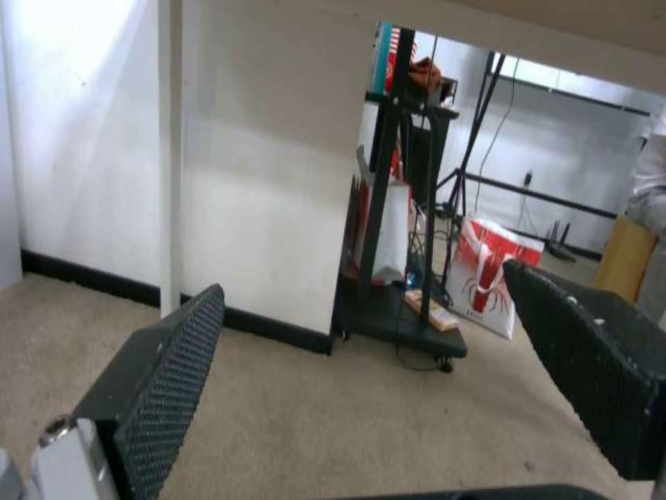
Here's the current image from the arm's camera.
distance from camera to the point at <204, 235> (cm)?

90.0 centimeters

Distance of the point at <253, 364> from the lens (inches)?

33.9 inches

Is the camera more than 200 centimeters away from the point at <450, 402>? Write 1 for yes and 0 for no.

0

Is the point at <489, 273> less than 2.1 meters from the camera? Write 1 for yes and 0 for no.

1

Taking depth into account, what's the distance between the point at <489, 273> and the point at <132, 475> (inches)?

53.3 inches

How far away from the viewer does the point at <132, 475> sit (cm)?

6.7 centimeters

